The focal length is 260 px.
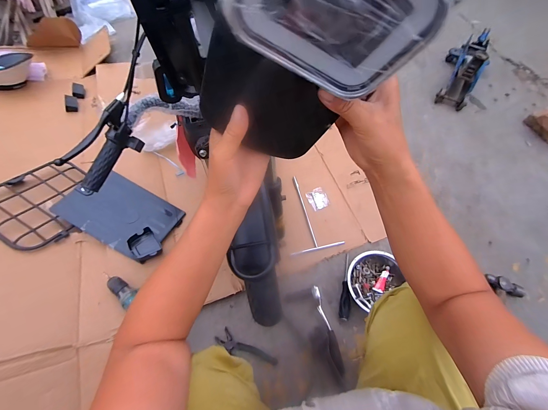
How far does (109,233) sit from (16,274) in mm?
231

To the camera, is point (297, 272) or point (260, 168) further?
point (297, 272)

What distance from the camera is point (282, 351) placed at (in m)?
0.74

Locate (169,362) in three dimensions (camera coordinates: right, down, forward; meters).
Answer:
(-0.119, 0.181, 0.295)

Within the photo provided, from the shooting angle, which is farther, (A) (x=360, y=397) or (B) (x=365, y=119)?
(A) (x=360, y=397)

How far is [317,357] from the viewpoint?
27.44 inches

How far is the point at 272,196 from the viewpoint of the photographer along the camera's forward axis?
0.56m

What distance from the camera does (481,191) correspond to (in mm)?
955

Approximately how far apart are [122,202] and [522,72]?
6.037ft

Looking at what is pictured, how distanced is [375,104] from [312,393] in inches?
28.07

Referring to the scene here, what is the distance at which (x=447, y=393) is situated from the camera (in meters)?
0.37

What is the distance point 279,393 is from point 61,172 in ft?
3.23

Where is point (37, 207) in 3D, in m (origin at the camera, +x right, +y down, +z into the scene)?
(-0.723, 0.007, 0.789)

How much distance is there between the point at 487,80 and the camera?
3.871 feet

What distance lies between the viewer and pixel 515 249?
85.3 centimetres

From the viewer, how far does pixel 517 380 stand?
0.696 feet

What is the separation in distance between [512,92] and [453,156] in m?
0.50

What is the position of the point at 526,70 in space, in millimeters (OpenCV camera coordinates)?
(1198, -639, 1221)

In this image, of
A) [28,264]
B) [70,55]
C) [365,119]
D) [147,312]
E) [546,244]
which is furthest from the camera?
[70,55]

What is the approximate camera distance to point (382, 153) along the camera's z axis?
0.888ft

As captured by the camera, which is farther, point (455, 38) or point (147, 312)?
point (455, 38)

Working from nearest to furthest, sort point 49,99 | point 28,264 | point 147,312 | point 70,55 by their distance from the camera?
point 147,312, point 28,264, point 49,99, point 70,55

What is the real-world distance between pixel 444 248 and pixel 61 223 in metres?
0.98
